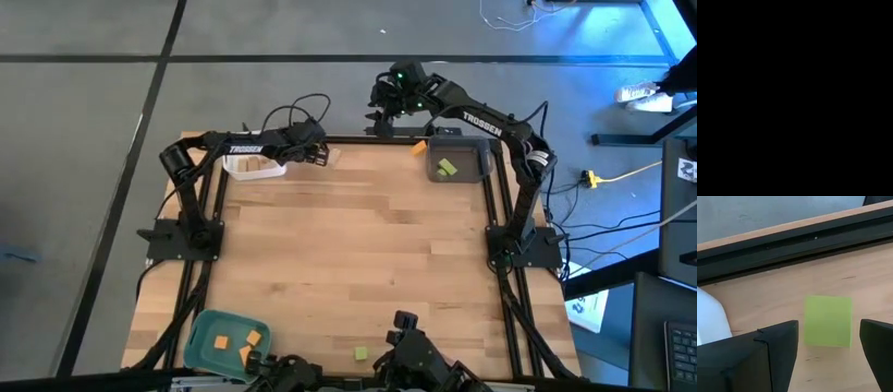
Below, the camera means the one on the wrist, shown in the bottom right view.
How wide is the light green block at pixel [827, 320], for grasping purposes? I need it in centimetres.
2.8 cm
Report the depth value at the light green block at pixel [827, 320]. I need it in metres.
0.118 m
